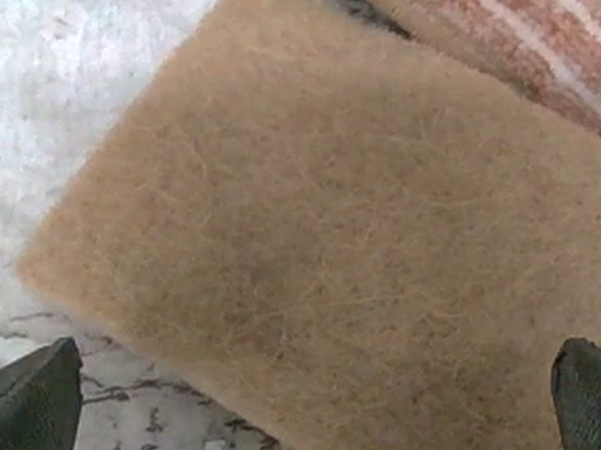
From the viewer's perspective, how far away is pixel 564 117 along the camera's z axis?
0.637 ft

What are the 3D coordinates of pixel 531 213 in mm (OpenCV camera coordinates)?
(52, -3, 185)

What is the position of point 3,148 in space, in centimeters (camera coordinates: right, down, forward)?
(-7.3, -1.8, 20.5)

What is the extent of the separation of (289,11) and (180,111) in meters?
0.039

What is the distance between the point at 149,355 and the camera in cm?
17.4

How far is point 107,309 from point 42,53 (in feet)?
0.255

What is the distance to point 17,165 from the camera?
0.203m

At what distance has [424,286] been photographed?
0.583 feet

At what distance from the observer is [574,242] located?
0.598 ft

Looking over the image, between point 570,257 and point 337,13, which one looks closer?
point 570,257

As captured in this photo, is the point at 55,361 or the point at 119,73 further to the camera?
the point at 119,73

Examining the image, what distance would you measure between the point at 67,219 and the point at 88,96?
42 mm

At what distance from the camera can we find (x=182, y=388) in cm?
18.6

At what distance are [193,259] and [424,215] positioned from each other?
0.172 ft

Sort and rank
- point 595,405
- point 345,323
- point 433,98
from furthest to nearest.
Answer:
point 433,98 → point 345,323 → point 595,405

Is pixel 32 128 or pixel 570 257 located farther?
pixel 32 128

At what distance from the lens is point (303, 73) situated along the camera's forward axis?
0.651ft

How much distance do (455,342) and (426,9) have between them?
0.078 meters

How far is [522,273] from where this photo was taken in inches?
7.07

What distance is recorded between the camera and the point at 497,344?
0.569 ft

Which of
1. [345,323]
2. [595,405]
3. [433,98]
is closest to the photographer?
[595,405]

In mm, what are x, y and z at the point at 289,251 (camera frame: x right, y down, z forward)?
(-2, 6, 181)
